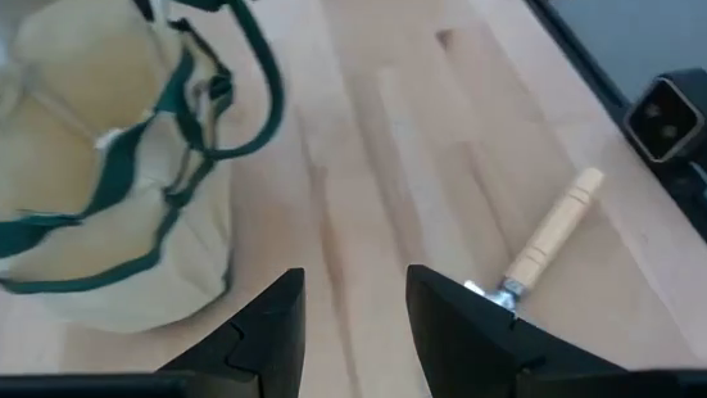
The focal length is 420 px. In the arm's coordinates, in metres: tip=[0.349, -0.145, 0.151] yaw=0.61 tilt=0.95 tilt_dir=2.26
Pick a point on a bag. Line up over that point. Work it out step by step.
Bag: at (132, 193)
Where the gripper would land: (362, 393)
Error right in the picture ≈ -0.092 m
Error up in the picture ≈ 0.059 m
Picture right, in the arm's axes = (cos(yaw), sin(yaw)) = (cos(0.61), sin(0.61)) = (0.820, 0.573)
Picture up, in the arm's axes = (-sin(yaw), cos(yaw)) = (-0.573, 0.820)
Move = error right × picture right + error up × picture up = -0.092 × (0.820, 0.573) + 0.059 × (-0.573, 0.820) = (-0.109, -0.004) m
Goal = tip + move = (0.349, -0.145) + (-0.109, -0.004) = (0.240, -0.149) m
Length of the move = √((-0.109)² + (-0.004)²) = 0.109 m
Already lined up (within 0.02 m)? 0.109 ≥ 0.02, so no
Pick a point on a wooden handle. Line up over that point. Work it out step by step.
Wooden handle: at (562, 218)
Where the gripper would land: (362, 393)
Error right in the picture ≈ 0.136 m
Error up in the picture ≈ 0.099 m
Picture right, in the arm's axes = (cos(yaw), sin(yaw)) = (cos(0.61), sin(0.61)) = (0.820, 0.573)
Picture up, in the arm's axes = (-sin(yaw), cos(yaw)) = (-0.573, 0.820)
Move = error right × picture right + error up × picture up = 0.136 × (0.820, 0.573) + 0.099 × (-0.573, 0.820) = (0.055, 0.159) m
Goal = tip + move = (0.349, -0.145) + (0.055, 0.159) = (0.404, 0.014) m
Length of the move = √(0.055² + 0.159²) = 0.168 m
Already lined up (within 0.02 m)? 0.168 ≥ 0.02, so no
